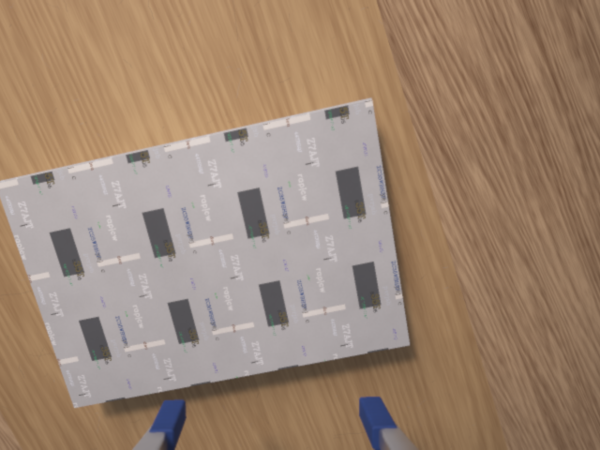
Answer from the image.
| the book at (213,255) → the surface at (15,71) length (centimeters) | 14.6 |
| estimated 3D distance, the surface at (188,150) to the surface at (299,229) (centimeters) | 6.9 |
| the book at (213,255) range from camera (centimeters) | 19.4 |
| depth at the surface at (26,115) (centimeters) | 19.2 |
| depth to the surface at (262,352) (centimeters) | 20.7 |
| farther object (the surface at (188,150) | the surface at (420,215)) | surface at (420,215) |
